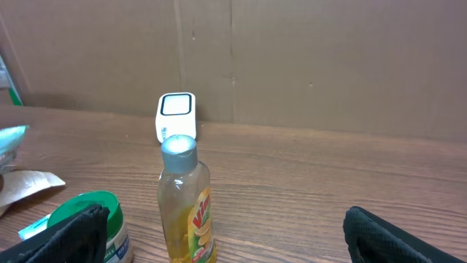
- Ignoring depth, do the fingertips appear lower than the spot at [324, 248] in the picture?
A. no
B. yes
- A
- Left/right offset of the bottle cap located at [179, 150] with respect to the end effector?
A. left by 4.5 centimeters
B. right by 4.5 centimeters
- A
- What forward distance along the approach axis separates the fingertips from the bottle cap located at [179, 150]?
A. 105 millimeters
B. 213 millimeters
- A
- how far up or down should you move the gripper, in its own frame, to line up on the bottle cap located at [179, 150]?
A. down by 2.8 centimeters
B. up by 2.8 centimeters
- A
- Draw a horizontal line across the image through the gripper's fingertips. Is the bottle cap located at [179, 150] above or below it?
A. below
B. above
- B
